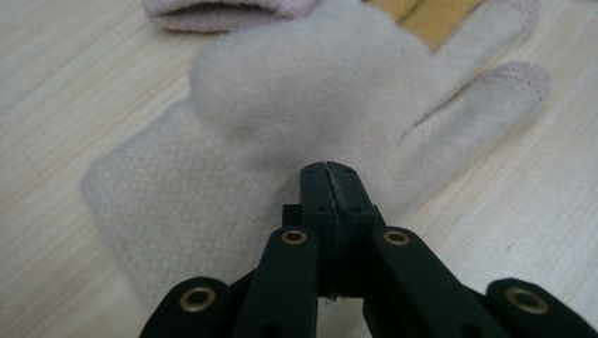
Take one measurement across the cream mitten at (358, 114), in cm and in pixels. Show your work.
Real span ≈ 17.5 cm
Edges: (90, 206), (508, 63)
Span in the image = sqrt((508 - 90)^2 + (206 - 63)^2) = 442 px
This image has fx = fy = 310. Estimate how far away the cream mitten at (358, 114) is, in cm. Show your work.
Depth = focal length * real span / span in the image = 310 * 17.5 / 442 = 12.3 cm
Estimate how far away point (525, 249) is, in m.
0.105
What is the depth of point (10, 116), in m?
0.144
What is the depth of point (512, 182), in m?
0.113
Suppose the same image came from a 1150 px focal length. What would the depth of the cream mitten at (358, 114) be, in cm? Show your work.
Depth = focal length * real span / span in the image = 1150 * 17.5 / 442 = 45.5 cm
